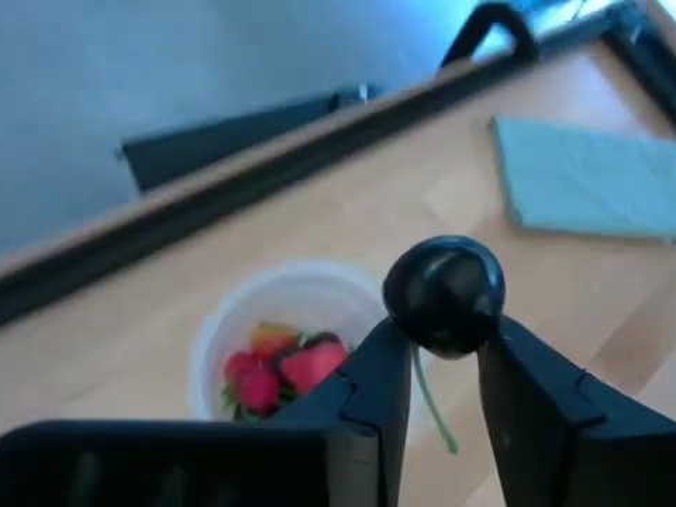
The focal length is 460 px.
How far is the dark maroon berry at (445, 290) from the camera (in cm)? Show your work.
Physical size ≈ 2.5 cm
Edge pixels: (407, 252), (490, 334)
Size in the image = √((490 − 407)² + (334 − 252)²) = 117 px
Depth = focal length × physical size / size in the image = 460 × 2.5 / 117 = 9.8 cm
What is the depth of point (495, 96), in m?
0.46
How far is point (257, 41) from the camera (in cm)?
142.8
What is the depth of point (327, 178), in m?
0.35
